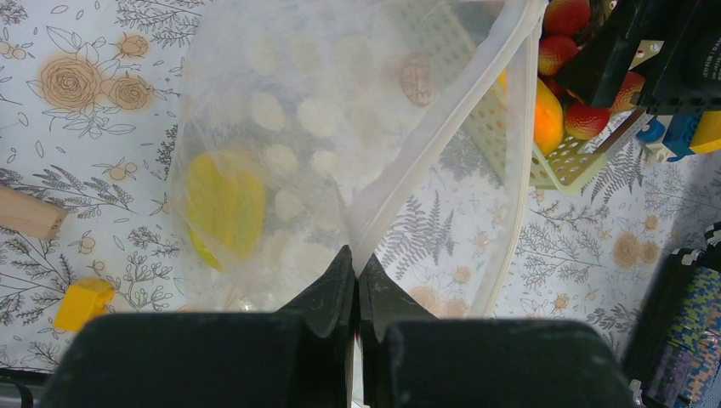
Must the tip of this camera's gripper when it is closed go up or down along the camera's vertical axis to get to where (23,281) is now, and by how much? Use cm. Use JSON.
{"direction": "down", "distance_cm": 3.8}

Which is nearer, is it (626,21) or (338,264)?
(338,264)

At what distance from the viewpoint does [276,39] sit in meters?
0.33

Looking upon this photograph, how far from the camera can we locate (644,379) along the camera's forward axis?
43.2 cm

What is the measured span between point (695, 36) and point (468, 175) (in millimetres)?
202

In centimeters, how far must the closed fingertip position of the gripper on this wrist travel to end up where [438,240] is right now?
24.8

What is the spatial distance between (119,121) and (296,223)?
0.17 m

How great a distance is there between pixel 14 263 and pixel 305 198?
22.7 centimetres

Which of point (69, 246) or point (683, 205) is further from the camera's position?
point (683, 205)

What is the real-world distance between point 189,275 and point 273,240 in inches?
3.17

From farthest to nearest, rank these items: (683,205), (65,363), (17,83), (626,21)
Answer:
1. (683,205)
2. (17,83)
3. (626,21)
4. (65,363)

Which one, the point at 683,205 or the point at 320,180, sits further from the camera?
the point at 683,205

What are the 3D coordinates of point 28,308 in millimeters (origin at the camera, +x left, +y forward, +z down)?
(259, 280, 78)

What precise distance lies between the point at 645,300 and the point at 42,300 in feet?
2.13

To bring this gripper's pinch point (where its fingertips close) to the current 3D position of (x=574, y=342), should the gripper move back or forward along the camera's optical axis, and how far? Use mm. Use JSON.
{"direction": "back", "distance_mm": 117}

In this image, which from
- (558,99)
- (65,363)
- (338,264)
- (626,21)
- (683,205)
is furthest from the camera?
(683,205)

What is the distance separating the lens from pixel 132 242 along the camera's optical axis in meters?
0.30

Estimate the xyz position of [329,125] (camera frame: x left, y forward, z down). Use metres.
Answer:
(0.030, 0.330, -0.075)

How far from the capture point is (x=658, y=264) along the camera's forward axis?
47.7 centimetres

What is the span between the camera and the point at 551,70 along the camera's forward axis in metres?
0.35

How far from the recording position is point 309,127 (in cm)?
32.6

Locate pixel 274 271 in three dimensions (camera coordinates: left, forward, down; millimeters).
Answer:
(74, 306, 53)

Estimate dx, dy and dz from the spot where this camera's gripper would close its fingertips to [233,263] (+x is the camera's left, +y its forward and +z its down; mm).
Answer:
(106, 158, 28)

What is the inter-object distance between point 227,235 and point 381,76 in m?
0.20

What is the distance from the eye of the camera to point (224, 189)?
0.984 feet

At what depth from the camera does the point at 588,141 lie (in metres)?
0.36

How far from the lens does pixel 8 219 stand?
0.873 ft
